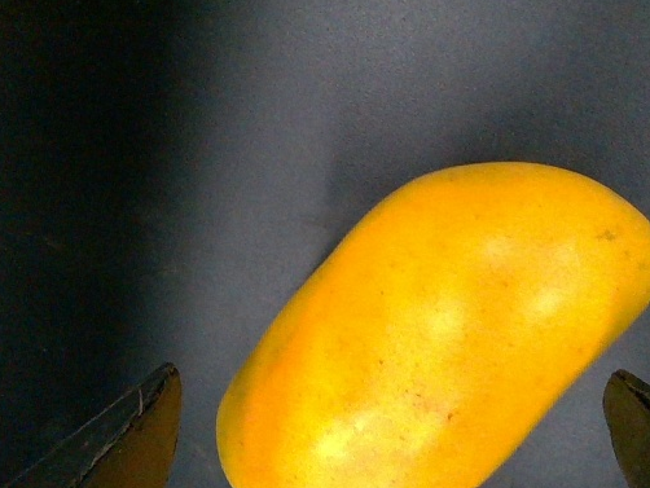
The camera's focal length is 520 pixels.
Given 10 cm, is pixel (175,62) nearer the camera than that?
No
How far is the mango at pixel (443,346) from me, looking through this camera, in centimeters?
9.5 cm
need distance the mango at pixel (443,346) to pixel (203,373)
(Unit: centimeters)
10.6 cm
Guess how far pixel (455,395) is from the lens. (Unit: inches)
3.8 in
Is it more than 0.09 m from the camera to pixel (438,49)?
Yes
